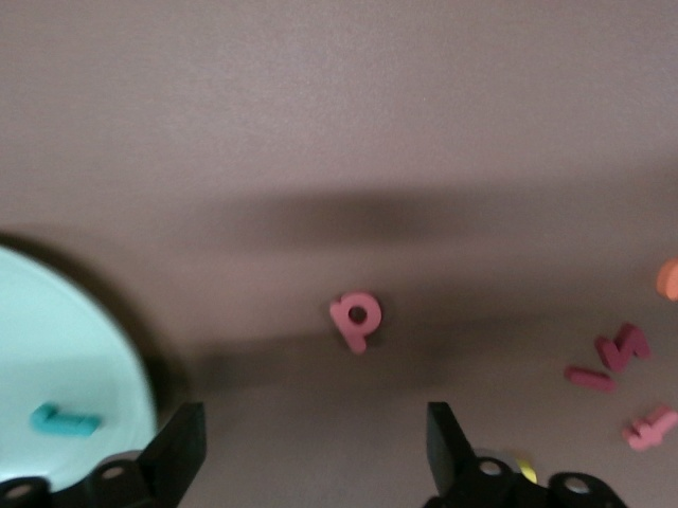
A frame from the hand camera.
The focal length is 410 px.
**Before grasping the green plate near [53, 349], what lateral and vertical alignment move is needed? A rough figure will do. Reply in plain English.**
Shift 15 centimetres to the left and 1 centimetre up.

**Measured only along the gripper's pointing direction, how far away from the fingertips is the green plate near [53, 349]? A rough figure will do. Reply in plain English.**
6 centimetres.

